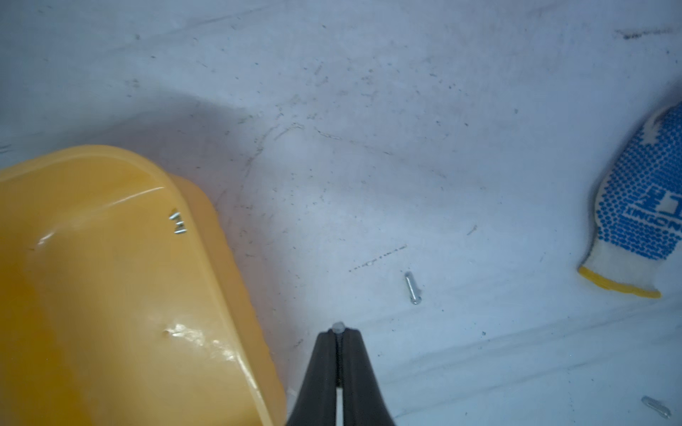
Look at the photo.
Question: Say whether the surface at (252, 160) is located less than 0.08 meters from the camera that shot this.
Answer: No.

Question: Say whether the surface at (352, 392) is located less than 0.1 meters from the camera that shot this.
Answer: Yes.

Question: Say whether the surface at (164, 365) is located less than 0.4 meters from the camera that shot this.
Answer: Yes.

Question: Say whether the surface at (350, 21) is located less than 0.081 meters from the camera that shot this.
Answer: No.

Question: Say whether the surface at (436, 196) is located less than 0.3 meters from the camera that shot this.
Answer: Yes.

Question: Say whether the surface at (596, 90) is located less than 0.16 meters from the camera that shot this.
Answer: No.

